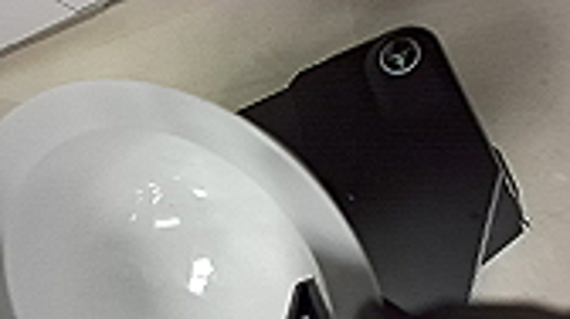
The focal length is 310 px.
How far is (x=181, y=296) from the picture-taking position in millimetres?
164

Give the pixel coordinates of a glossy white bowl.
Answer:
[154,222]

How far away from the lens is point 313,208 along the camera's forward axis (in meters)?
0.142

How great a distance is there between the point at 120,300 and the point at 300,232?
0.103 meters

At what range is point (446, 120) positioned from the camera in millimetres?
389

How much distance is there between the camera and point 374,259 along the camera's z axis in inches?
15.23

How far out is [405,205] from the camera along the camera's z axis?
0.385 m

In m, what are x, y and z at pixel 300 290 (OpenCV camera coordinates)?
(0.007, 0.056, 0.132)

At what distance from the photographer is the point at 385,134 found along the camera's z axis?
41.8 cm

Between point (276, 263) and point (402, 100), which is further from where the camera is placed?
point (402, 100)

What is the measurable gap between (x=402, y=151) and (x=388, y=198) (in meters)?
0.065

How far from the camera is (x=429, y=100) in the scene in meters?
0.403

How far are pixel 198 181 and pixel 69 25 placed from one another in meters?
1.211

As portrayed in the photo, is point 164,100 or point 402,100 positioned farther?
point 402,100

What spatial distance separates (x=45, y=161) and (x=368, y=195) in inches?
13.63

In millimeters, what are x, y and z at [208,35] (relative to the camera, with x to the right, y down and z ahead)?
(-205, -336, 830)

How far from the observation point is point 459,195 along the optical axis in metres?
0.361

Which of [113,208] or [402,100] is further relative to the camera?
[402,100]
